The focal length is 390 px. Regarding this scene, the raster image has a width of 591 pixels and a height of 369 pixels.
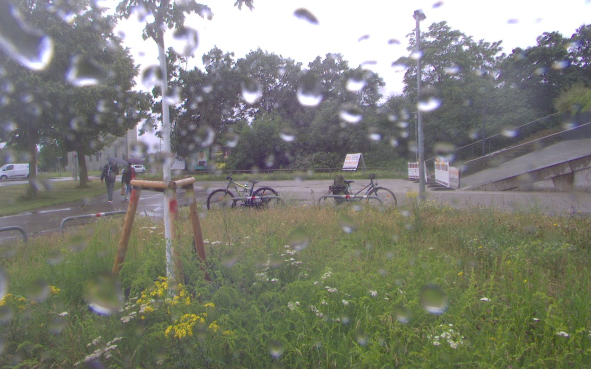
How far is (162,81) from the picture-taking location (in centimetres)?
325

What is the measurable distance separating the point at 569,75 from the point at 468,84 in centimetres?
853

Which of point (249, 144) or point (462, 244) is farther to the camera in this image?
point (249, 144)

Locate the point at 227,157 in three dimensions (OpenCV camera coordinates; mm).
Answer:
(-8209, -3163, 46511)

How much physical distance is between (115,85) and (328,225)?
72.7 ft

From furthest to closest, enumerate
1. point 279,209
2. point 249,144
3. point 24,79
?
point 249,144
point 24,79
point 279,209

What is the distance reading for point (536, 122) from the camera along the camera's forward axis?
3543cm

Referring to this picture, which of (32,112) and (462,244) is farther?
(32,112)

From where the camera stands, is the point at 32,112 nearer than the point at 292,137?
Yes

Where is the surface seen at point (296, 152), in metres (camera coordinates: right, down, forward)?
(0.12, -3.48, 43.43)

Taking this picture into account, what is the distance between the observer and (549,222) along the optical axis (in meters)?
6.10

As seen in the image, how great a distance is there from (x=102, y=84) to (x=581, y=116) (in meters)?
21.2

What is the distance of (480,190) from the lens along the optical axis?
50.2 feet

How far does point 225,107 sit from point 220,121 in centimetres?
738

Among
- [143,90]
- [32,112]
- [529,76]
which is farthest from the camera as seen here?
[529,76]

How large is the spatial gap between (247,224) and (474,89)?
37.6 metres

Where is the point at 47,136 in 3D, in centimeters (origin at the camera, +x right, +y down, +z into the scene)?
(-1455, -271, 2195)

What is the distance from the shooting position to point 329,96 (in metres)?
54.8

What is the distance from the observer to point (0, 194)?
20034 mm

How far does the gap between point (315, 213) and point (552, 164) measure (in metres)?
10.6

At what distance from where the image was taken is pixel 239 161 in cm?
4064

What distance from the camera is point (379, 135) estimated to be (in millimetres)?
43054

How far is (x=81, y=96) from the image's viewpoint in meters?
15.3
